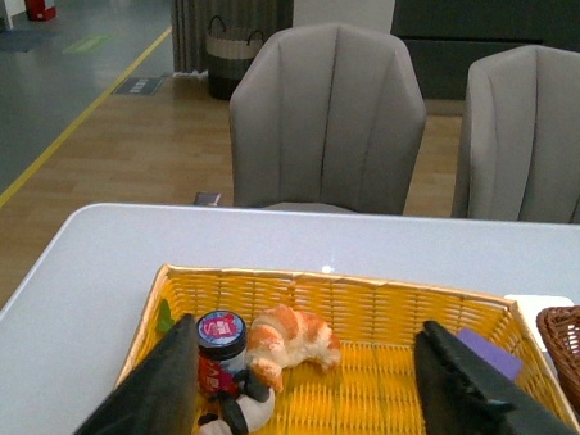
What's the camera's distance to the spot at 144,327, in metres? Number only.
0.462
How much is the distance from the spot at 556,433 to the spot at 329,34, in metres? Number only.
1.036
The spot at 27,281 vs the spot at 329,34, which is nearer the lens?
spot at 27,281
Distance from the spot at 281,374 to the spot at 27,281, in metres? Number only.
0.376
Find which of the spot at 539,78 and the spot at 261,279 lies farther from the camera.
spot at 539,78
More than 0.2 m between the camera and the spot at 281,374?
Yes
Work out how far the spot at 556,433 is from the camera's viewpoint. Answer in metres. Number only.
0.070
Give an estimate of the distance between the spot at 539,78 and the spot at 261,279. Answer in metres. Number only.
0.769
